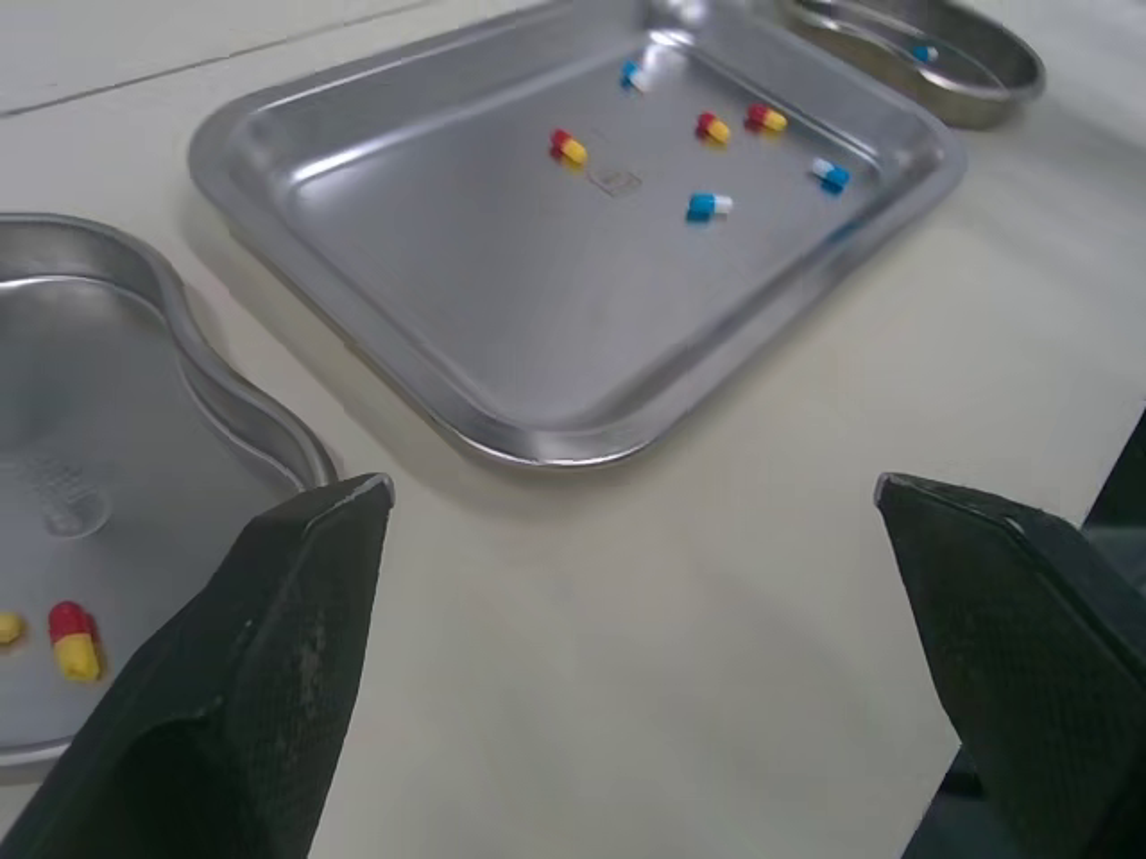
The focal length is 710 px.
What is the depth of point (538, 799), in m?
0.166
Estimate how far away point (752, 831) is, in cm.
17.1
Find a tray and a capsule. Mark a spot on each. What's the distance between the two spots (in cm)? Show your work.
Tray: at (539, 299), depth ≈ 26.1 cm
Capsule: at (68, 625), depth ≈ 16.5 cm
Difference across the image ≈ 14.2 cm
Depth difference = 26.1 − 16.5 = 9.6 cm
Total distance = √(difference across the image² + depth difference²) = √(14.2² + 9.6²) = 17.1 cm
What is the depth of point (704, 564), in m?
0.209
